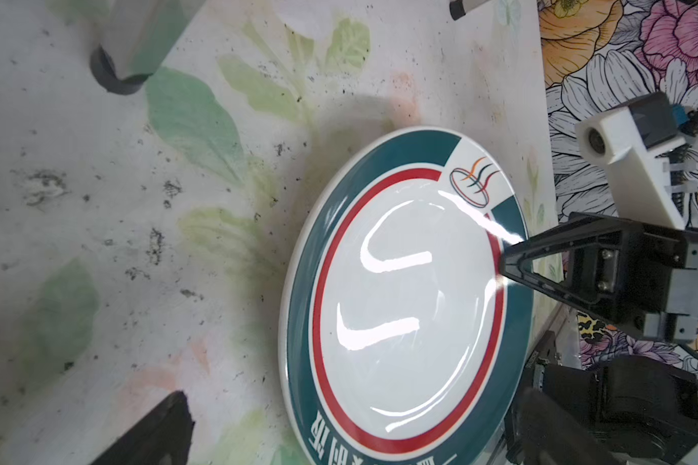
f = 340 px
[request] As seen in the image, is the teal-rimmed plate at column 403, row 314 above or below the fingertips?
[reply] above
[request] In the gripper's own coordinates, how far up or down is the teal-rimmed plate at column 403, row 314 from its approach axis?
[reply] 2.4 inches down
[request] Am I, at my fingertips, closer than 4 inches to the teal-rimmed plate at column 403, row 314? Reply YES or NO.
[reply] NO
